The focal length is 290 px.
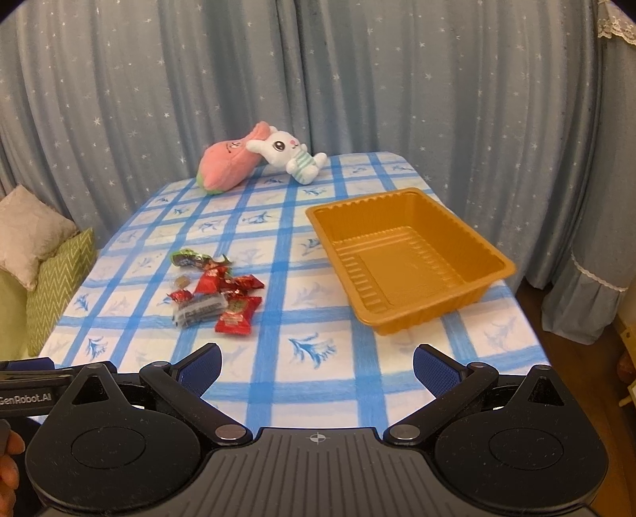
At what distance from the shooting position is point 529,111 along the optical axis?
0.773 meters

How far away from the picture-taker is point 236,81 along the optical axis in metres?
0.829

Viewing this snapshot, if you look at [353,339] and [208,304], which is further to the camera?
[208,304]

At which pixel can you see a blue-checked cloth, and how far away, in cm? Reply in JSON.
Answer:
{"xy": [302, 382], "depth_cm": 31.5}

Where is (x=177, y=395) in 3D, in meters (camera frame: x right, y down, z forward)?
(-0.037, 0.032, 0.069)

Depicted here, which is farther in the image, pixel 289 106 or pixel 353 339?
pixel 289 106

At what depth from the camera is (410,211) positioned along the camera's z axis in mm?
517

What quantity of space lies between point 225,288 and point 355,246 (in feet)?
0.737

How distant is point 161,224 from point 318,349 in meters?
0.551

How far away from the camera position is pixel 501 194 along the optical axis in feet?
3.412

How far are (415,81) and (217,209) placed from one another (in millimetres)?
737

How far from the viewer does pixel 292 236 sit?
54.7 cm

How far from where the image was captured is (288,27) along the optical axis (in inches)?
25.60

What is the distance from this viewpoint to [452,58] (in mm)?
692

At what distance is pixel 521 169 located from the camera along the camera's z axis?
92.0 cm

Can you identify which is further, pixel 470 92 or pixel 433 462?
pixel 470 92

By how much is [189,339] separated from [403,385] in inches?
11.19

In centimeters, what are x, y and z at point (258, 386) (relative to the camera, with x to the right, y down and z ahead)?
(-6.6, 12.5, 31.6)
